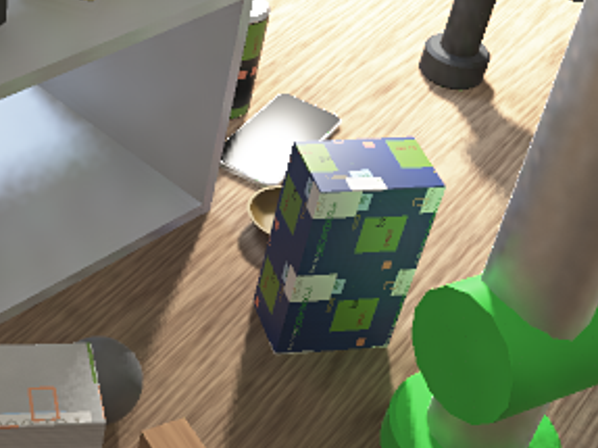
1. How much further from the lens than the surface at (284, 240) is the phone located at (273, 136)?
Something like 26.1 cm.
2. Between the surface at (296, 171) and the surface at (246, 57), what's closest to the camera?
That's the surface at (296, 171).
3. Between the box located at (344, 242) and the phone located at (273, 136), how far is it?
It comes to 31.3 cm.
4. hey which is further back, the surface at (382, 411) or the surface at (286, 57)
The surface at (286, 57), I'd say.
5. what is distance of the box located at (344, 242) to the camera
94.5 cm.
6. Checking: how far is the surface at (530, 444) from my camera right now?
Approximately 94.6 cm.
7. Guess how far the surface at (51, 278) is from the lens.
Roughly 100.3 cm.
